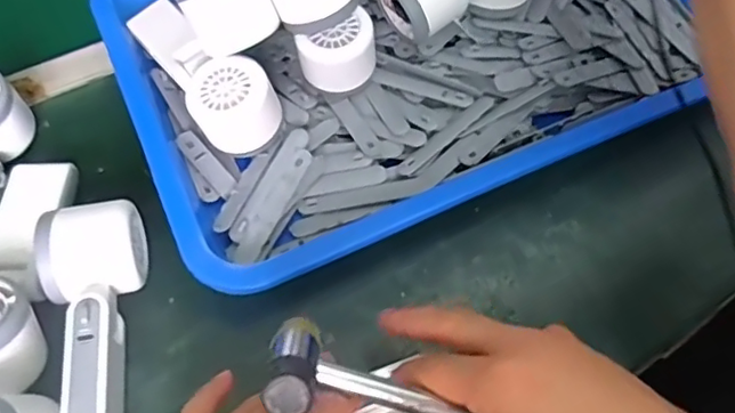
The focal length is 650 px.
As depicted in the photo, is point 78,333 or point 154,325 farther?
point 154,325

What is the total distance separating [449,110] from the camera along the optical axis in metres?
0.49

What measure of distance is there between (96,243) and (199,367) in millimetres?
98

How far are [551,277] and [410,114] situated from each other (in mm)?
156

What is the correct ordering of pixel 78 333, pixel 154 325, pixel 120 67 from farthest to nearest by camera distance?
1. pixel 120 67
2. pixel 154 325
3. pixel 78 333

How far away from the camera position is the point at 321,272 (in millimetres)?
443

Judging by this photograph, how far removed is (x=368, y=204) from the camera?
0.45m

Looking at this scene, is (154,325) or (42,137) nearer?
(154,325)

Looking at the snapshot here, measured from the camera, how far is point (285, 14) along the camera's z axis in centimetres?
45.1

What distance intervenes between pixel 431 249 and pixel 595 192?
0.418ft

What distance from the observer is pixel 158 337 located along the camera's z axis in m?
0.42

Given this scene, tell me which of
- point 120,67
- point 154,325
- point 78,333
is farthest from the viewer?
point 120,67

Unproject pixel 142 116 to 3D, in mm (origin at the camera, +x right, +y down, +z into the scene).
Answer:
(-158, -63, 455)

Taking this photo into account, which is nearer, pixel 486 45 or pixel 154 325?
pixel 154 325

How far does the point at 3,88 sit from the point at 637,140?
44.9 centimetres

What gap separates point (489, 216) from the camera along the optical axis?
1.518 ft

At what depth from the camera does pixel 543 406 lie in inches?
11.13

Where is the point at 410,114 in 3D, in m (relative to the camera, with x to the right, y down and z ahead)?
(0.032, -0.069, 0.484)

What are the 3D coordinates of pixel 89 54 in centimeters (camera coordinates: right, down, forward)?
(-23.0, -12.7, 53.5)

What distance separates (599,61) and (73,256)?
0.41 m

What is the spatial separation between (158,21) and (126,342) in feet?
0.82

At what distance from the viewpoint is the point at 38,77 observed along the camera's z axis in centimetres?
51.9

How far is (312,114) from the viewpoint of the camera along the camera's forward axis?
494 millimetres
